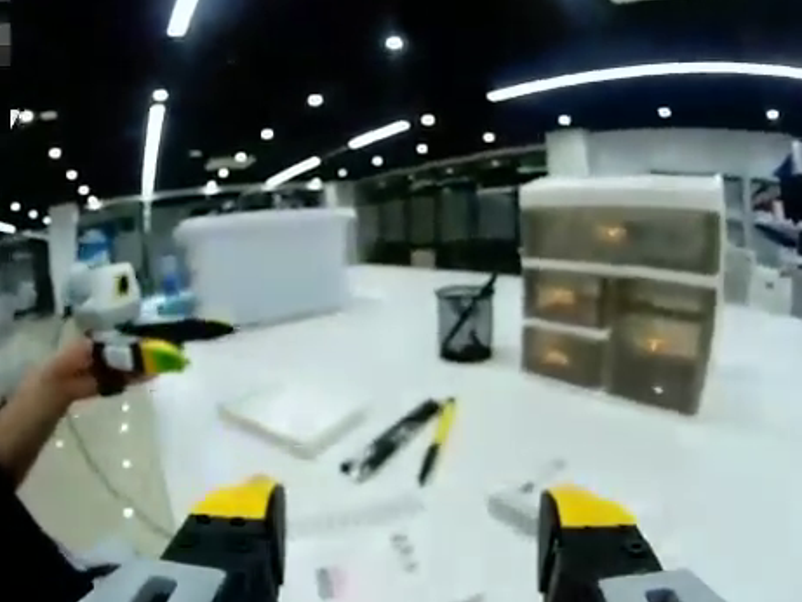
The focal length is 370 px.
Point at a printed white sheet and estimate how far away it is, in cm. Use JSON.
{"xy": [376, 575], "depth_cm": 16.3}
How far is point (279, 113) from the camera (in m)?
4.05
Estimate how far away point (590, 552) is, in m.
0.07
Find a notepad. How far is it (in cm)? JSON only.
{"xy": [294, 411], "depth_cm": 34.5}
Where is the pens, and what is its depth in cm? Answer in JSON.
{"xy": [404, 435], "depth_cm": 31.4}
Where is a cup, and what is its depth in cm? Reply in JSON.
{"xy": [467, 324], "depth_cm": 49.2}
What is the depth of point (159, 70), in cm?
226.7
